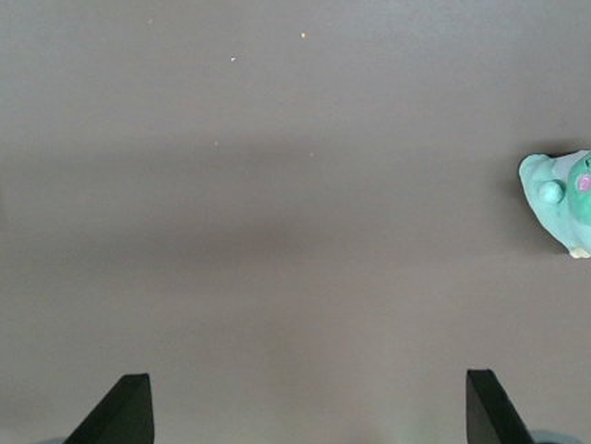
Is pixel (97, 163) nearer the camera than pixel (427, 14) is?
No
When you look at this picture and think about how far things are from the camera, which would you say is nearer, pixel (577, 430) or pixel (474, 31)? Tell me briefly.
Going with pixel (474, 31).
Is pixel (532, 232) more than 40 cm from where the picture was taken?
Yes
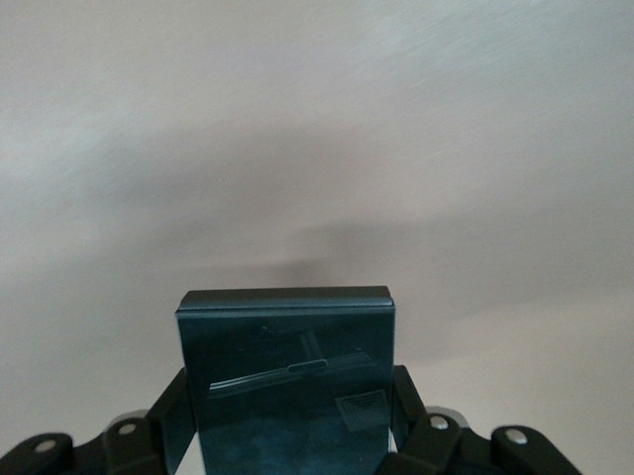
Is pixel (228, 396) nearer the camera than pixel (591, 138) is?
Yes
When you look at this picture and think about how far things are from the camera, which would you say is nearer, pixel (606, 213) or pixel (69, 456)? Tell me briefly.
Going with pixel (69, 456).
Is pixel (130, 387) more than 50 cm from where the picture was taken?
No
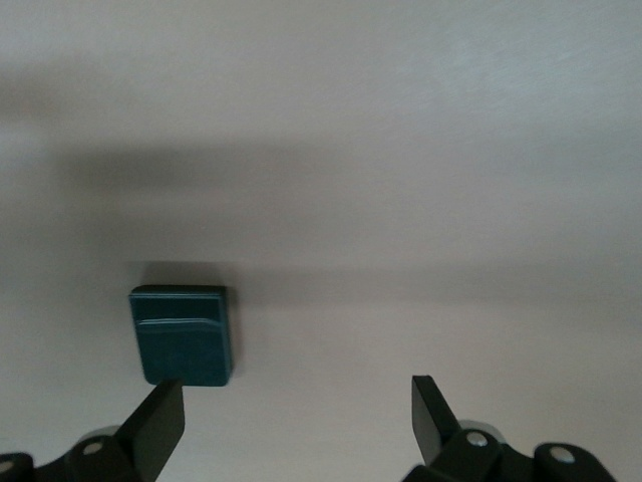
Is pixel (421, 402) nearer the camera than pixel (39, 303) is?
Yes
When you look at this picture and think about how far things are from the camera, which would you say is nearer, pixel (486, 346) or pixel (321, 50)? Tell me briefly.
Going with pixel (321, 50).
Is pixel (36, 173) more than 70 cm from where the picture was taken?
No
